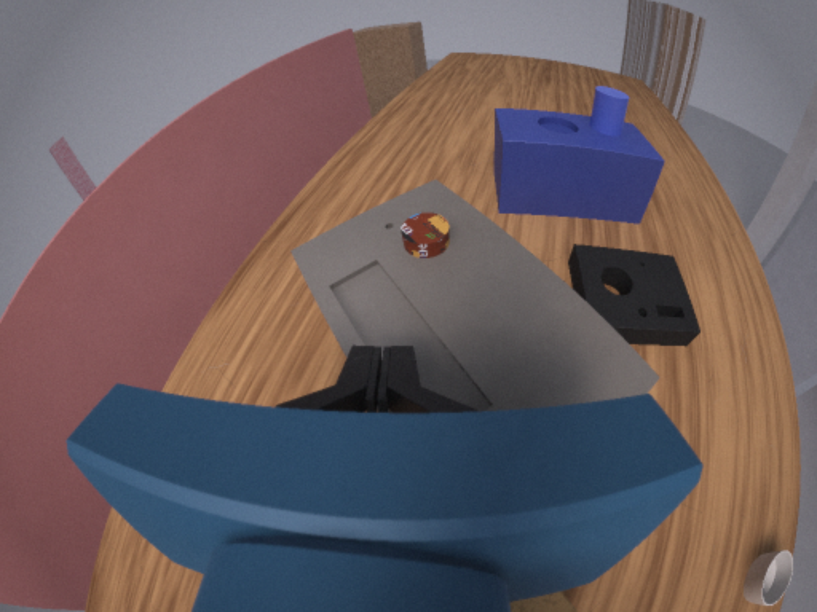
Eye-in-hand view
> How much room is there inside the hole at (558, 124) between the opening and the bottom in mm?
7
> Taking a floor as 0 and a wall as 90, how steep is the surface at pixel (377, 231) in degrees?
1
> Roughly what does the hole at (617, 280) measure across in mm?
26
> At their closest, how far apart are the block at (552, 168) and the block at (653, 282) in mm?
56
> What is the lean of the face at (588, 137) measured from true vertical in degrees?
89
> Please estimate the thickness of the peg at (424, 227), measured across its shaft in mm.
27
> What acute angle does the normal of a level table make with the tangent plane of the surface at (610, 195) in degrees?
0
